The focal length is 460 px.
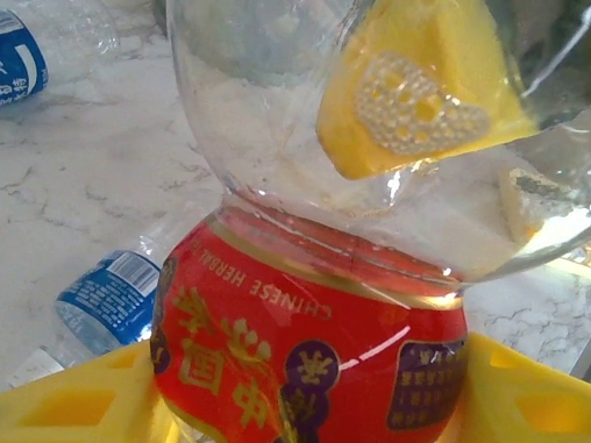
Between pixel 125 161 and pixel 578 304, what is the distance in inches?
18.72

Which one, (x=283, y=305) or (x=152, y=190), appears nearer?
(x=283, y=305)

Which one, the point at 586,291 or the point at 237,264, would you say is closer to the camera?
the point at 237,264

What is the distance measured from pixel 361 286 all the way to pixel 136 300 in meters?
0.211

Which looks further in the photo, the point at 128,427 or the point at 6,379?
the point at 6,379

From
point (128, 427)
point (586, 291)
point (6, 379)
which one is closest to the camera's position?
point (128, 427)

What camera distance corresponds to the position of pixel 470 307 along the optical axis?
41.8 centimetres

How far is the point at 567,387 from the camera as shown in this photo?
0.068 m

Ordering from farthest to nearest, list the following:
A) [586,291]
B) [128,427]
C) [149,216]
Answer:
[586,291], [149,216], [128,427]

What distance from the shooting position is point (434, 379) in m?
0.068

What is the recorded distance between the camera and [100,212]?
34.4 centimetres

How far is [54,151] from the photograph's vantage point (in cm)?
36.0

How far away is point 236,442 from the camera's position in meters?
0.065

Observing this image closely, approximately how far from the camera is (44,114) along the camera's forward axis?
0.378 metres

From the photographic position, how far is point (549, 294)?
0.469 metres

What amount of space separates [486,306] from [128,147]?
35.6cm

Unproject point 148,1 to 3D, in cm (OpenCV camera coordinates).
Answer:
(-16.6, -24.9, 51.6)

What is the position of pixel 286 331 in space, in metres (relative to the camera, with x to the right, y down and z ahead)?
(-0.001, 0.015, 0.063)

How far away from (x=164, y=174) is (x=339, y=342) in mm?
347

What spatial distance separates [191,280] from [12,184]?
0.326m

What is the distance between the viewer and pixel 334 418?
62mm

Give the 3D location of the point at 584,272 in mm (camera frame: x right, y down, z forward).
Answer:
(321, 57, 495)
